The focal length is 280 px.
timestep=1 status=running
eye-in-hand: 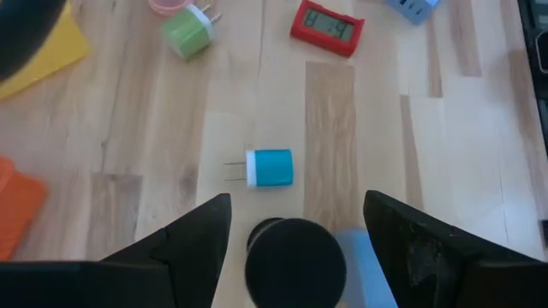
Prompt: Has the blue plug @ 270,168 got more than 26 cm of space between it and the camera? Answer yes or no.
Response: no

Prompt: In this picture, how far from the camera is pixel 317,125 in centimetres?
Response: approx. 24.4 cm

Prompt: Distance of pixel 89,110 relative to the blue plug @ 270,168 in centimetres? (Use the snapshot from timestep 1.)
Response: approx. 16.1 cm

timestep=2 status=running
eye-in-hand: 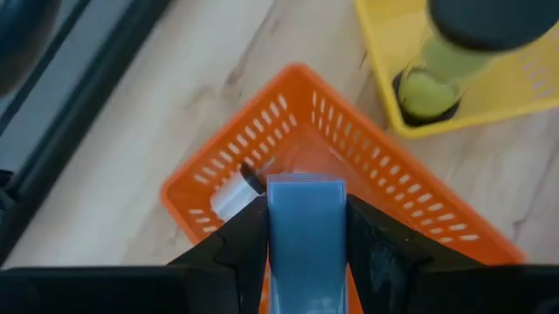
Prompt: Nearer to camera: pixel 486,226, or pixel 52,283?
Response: pixel 52,283

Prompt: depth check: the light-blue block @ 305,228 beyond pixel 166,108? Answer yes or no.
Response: no

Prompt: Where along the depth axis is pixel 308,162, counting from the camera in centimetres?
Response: approx. 20.5 cm

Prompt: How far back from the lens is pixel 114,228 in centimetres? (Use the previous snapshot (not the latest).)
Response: approx. 21.1 cm

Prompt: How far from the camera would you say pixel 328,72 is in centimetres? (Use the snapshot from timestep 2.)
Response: approx. 22.0 cm

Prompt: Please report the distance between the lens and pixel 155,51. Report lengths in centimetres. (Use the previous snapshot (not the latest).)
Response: approx. 24.7 cm

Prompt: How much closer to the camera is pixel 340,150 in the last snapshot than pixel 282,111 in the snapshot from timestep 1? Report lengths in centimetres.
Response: 4.7 cm

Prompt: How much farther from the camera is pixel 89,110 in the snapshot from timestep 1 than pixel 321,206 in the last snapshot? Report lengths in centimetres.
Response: 13.4 cm

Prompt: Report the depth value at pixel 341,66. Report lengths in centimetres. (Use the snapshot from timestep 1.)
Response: approx. 26.0 cm

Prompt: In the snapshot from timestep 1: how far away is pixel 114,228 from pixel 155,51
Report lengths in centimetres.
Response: approx. 15.5 cm

